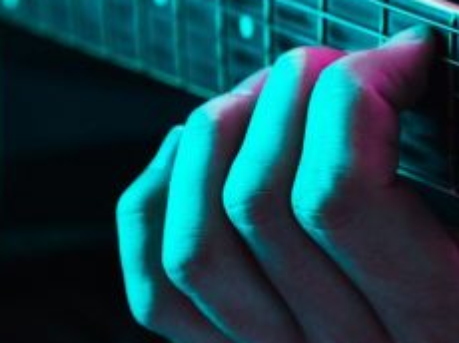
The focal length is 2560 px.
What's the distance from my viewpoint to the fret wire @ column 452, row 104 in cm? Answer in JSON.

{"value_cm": 61.4}

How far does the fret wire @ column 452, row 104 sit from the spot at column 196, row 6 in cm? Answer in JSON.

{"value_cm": 10.6}

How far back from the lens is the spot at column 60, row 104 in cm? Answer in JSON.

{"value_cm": 89.7}

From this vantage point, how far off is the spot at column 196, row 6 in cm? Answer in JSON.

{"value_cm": 69.4}

